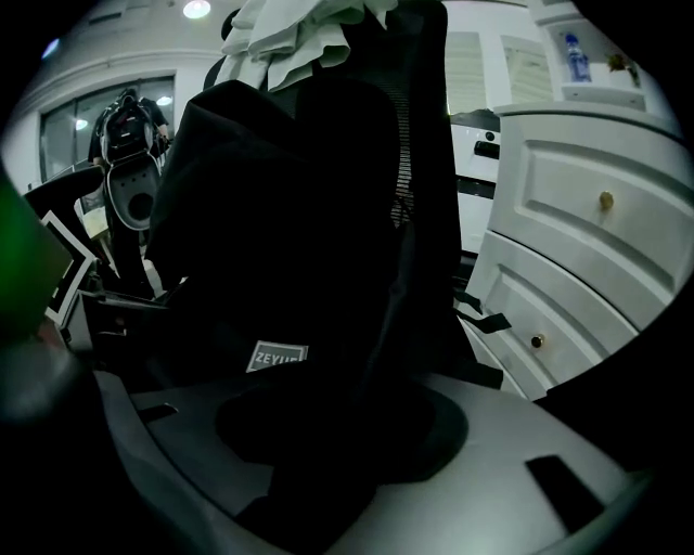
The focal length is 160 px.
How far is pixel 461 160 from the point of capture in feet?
2.229

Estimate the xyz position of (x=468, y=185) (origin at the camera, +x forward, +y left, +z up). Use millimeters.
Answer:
(717, -722, 537)

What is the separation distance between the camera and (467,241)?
841mm

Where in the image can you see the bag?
(282, 217)

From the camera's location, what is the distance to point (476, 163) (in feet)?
2.077

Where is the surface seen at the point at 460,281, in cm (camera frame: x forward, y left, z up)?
(94.7, -78.3, -1.3)

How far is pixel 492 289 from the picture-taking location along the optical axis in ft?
0.873

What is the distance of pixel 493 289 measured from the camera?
26.4 centimetres

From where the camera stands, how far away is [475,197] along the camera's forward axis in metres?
0.721

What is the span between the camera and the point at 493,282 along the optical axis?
0.858ft

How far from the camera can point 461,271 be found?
3.022ft
